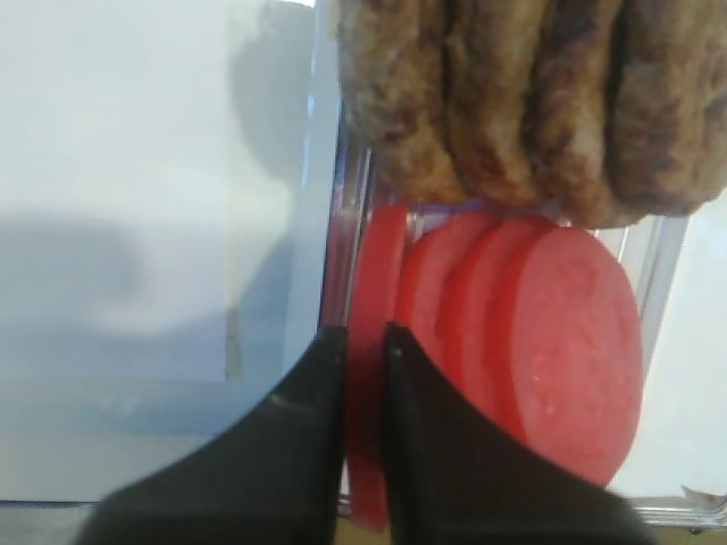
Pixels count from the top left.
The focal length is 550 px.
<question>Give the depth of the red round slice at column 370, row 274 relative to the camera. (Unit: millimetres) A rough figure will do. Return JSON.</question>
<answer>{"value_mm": 122}</answer>
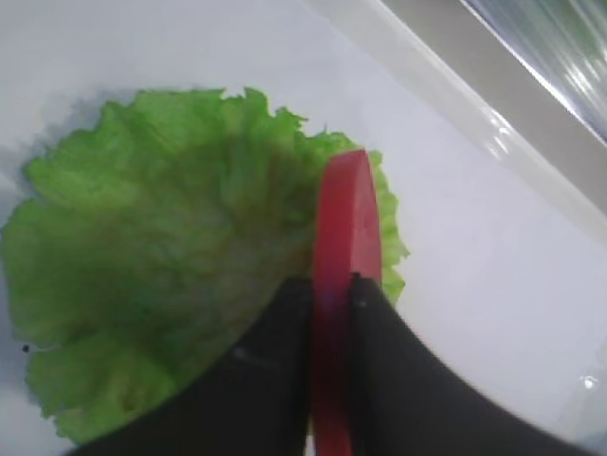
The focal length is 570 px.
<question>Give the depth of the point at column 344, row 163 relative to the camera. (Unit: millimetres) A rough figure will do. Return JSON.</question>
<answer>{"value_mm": 130}</answer>
